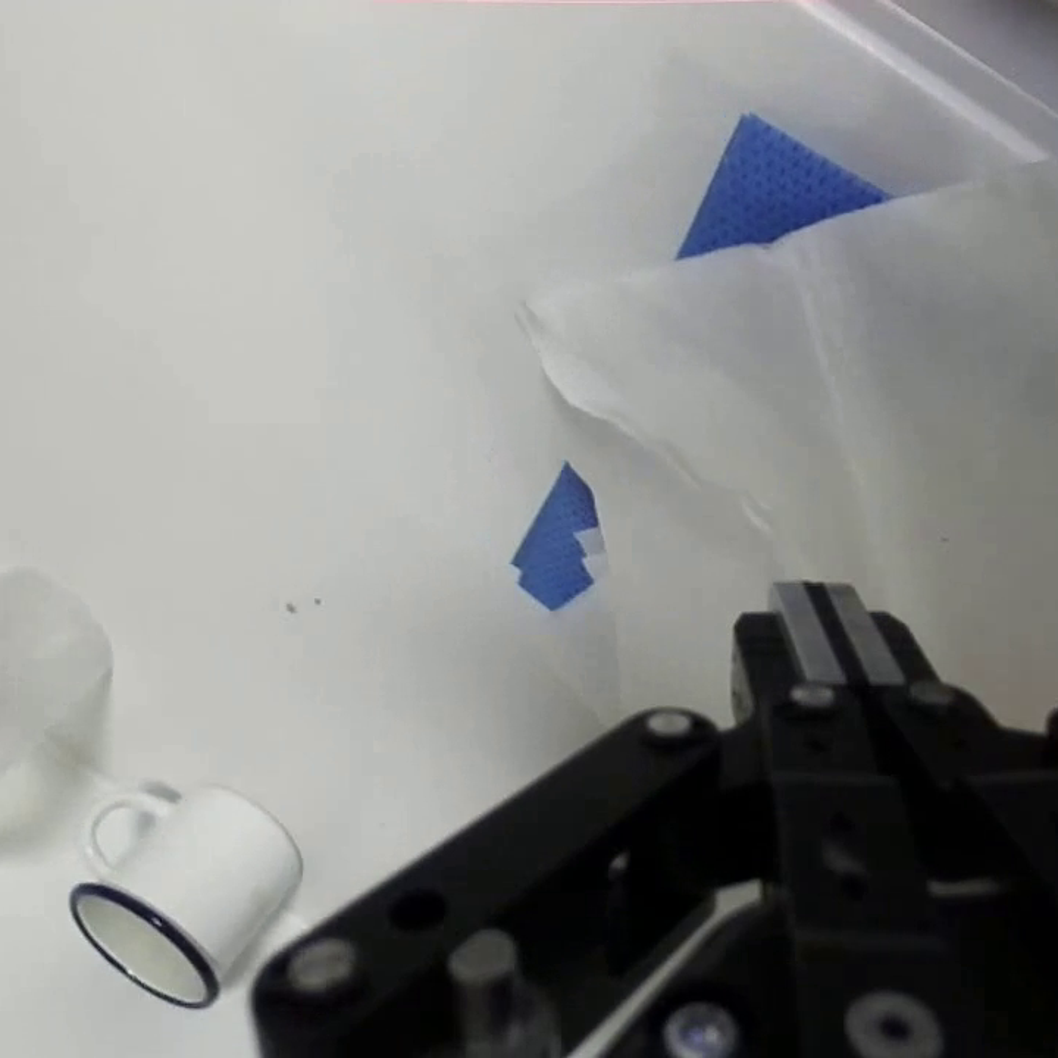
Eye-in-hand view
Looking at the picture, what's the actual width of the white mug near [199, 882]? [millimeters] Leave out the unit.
109
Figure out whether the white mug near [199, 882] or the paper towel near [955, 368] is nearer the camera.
paper towel
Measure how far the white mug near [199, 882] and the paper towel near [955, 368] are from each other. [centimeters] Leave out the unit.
45.2
